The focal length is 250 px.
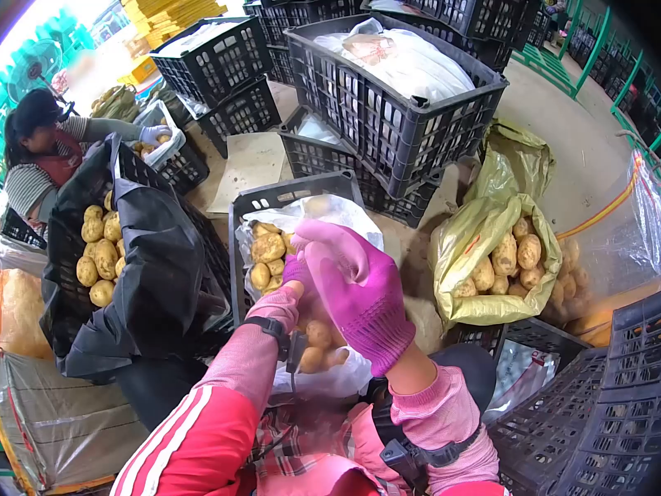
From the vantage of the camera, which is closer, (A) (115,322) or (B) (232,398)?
(B) (232,398)

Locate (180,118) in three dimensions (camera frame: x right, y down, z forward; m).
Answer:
(-0.832, -0.756, 1.122)

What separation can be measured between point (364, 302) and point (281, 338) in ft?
0.769

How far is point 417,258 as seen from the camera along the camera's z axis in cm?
81.3

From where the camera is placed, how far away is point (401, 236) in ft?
2.789

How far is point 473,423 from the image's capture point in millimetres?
196

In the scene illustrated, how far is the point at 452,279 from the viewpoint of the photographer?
0.432 meters

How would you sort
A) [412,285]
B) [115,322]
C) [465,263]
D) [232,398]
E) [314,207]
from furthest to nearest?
[412,285]
[314,207]
[465,263]
[115,322]
[232,398]

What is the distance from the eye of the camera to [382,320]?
189mm

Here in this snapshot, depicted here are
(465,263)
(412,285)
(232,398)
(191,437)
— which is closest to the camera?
(191,437)

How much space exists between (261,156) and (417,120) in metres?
0.817

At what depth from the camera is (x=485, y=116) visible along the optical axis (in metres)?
0.479

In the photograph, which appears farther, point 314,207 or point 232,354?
point 314,207

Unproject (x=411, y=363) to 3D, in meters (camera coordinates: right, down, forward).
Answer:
(0.080, 0.110, 0.219)

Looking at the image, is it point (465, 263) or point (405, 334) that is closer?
point (405, 334)

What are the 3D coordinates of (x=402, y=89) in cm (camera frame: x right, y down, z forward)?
(14.1, -30.5, 40.5)

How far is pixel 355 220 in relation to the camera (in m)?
0.579

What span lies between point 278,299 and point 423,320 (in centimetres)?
52.5

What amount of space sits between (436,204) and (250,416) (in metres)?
0.879

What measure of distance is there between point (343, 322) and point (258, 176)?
3.051 feet

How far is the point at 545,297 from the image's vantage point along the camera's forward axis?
0.393 metres

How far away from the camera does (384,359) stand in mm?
191

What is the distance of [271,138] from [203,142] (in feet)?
1.398
